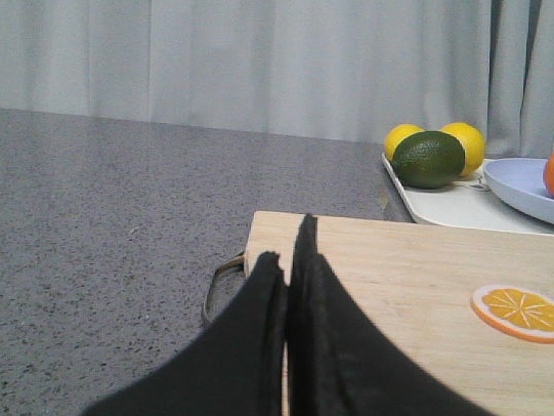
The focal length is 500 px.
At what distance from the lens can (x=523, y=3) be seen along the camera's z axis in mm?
683

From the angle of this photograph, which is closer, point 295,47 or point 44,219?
point 44,219

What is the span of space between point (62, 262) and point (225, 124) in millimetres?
450

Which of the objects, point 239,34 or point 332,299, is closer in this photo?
point 332,299

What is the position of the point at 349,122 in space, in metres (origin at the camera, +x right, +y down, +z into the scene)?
(0.112, -0.132, 0.765)

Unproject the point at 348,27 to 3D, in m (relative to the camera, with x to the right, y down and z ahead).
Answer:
(0.104, -0.261, 0.709)

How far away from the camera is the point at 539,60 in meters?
0.719

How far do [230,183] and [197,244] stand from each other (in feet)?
0.503

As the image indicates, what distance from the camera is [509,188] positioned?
0.482 metres

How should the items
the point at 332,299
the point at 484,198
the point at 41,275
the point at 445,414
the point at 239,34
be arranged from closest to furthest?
the point at 445,414 < the point at 332,299 < the point at 41,275 < the point at 484,198 < the point at 239,34

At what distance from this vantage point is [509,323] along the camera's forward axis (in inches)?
11.22

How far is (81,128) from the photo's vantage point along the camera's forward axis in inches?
27.90

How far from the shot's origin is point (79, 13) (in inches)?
27.61

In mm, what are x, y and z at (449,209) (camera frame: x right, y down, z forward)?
(175, 2, 506)

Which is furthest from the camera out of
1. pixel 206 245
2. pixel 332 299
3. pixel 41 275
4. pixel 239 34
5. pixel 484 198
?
pixel 239 34

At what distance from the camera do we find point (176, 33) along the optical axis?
71.1 centimetres

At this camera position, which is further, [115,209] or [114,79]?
[114,79]

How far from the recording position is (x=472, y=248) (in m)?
0.389

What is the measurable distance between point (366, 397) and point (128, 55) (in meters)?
0.736

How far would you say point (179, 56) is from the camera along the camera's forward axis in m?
0.724

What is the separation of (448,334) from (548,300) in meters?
0.085

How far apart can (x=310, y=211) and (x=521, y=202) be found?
0.669ft

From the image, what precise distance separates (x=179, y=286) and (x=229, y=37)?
1.587 feet
